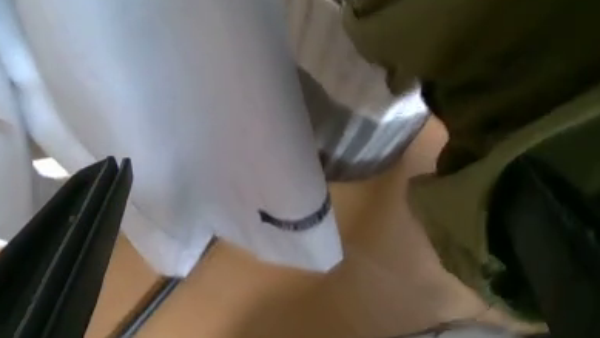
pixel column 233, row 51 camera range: 302 millimeters.
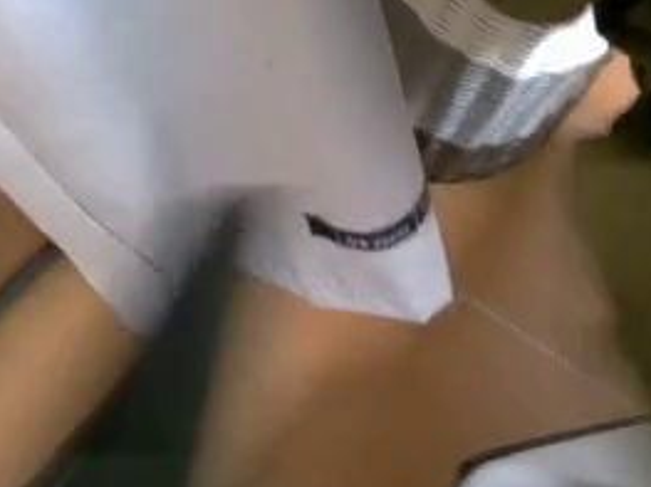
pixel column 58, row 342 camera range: 796 millimeters.
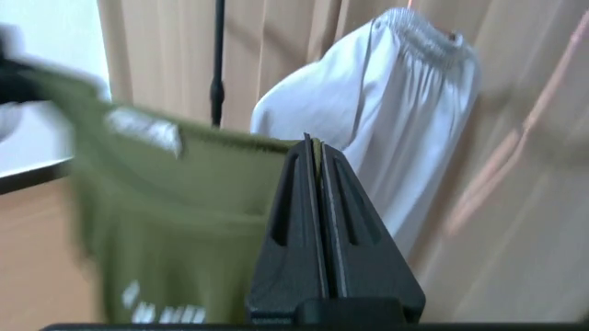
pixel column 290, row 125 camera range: 360 millimeters.
